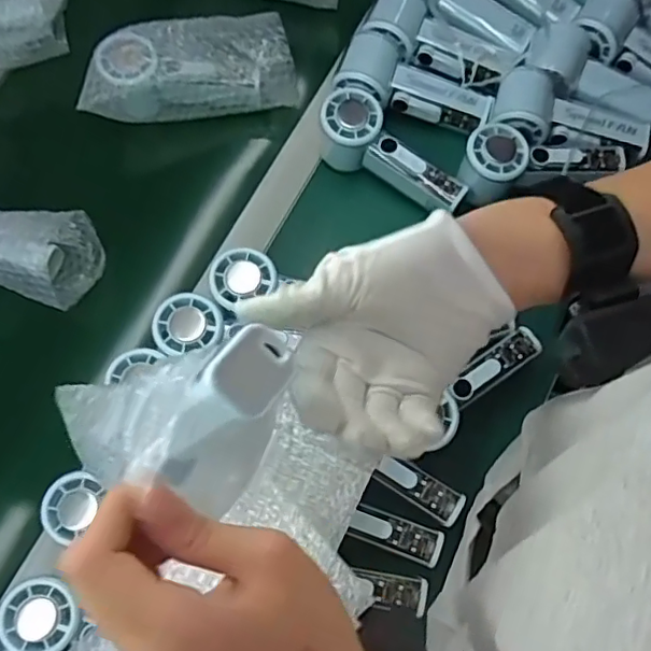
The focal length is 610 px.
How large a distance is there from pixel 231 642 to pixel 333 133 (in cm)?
46.6

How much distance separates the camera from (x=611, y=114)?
0.598 m

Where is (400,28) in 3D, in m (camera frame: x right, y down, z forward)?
(0.074, -0.288, 0.611)

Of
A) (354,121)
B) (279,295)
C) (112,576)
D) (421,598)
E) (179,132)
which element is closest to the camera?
(112,576)

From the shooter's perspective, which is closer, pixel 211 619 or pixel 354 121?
pixel 211 619

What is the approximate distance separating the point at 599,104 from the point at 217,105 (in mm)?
377

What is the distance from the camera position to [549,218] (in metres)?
0.288

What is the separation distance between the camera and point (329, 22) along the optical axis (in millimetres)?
704

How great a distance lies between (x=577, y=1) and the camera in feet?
2.101

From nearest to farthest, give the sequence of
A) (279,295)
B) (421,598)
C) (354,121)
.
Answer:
(279,295), (421,598), (354,121)

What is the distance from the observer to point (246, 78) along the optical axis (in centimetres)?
61.2

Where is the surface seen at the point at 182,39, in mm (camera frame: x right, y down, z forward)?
(-135, -269, 600)

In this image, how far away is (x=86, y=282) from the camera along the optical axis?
59.4cm

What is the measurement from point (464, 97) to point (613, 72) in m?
0.152

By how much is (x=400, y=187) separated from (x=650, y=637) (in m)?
0.491

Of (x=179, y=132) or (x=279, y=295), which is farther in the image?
(x=179, y=132)

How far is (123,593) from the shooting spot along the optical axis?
7.61 inches

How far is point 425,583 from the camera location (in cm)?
46.7

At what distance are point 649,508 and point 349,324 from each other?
0.158 m

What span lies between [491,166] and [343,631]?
44.1 centimetres

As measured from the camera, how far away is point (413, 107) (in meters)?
0.611

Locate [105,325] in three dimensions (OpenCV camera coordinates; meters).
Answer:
(-0.289, 0.002, 0.813)

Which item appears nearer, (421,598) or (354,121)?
(421,598)
